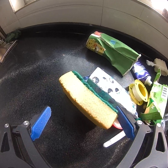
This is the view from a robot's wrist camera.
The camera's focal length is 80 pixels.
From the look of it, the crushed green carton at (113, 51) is 0.164 m from the camera.
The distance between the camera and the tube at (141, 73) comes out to 0.171 m.
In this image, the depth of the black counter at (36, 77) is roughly 0.186 m.
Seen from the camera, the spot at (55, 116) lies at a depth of 0.151 m.
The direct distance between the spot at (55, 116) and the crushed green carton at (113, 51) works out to 0.193 m.
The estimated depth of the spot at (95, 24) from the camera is 0.213 m.
